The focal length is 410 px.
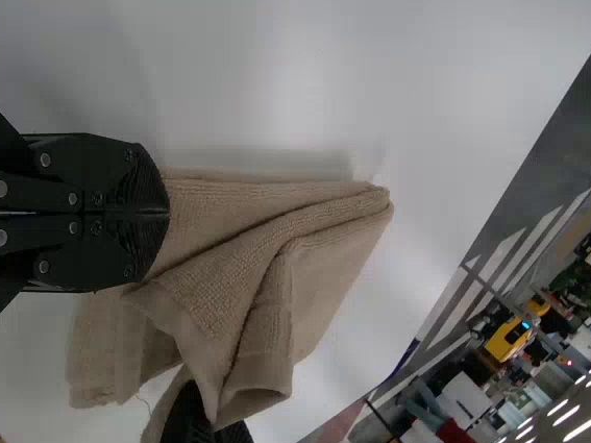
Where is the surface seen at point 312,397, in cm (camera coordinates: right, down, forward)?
(2.7, 28.6, 66.8)

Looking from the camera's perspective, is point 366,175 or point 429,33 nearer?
point 429,33

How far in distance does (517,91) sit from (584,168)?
513.8 centimetres

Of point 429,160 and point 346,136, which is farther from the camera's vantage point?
point 429,160

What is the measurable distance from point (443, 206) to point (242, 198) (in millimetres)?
302

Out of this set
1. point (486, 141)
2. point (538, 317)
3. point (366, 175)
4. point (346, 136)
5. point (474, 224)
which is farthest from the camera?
point (538, 317)

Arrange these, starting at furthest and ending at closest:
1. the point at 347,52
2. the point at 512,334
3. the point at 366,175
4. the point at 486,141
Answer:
the point at 512,334, the point at 486,141, the point at 366,175, the point at 347,52

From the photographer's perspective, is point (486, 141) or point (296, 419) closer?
point (486, 141)

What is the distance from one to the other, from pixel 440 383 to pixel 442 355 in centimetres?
140.6

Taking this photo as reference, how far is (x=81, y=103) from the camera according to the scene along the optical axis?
0.554 feet

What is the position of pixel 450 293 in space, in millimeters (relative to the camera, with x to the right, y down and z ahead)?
(1777, 823, 4650)

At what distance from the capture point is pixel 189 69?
7.35 inches

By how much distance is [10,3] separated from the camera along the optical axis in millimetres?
135

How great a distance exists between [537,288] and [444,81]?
903.7cm

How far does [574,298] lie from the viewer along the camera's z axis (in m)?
9.570

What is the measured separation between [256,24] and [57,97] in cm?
9.3

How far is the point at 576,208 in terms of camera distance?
5.772 meters

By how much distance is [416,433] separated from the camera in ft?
25.646

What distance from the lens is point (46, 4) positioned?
0.460ft

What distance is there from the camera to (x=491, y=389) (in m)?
8.862

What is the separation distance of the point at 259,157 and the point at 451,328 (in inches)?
252.55

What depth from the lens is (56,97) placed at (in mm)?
162

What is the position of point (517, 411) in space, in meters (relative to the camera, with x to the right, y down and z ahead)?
(4.843, 4.143, 8.823)
